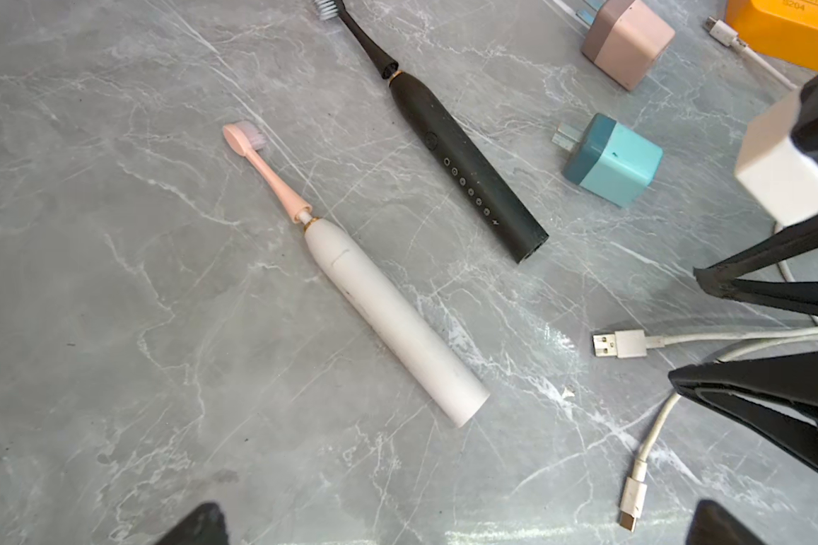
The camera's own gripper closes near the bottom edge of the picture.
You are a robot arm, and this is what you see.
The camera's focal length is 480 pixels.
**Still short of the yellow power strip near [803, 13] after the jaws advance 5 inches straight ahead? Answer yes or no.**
Yes.

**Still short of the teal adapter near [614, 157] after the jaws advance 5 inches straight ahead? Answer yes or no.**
Yes.

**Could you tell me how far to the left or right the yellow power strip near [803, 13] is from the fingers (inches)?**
Right 9.0 inches.

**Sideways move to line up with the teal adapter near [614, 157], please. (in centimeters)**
Right 8.7 centimeters.

